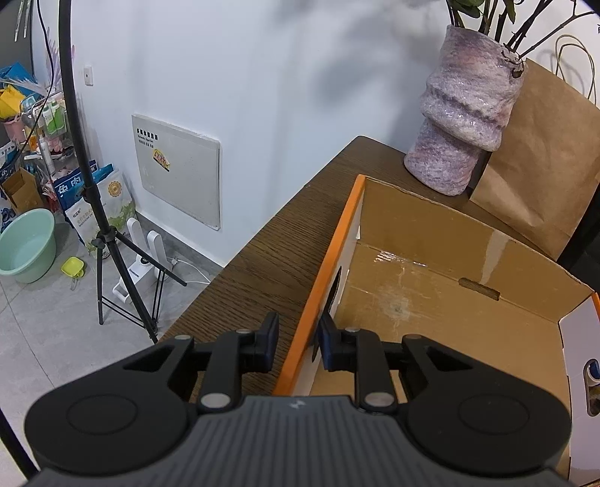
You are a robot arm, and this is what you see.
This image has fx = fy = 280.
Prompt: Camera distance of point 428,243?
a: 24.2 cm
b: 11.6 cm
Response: a

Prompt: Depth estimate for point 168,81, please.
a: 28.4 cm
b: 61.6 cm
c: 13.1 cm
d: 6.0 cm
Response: b

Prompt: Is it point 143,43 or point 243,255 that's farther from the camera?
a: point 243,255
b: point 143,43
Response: b

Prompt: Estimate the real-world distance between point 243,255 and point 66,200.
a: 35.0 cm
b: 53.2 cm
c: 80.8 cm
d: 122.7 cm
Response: d

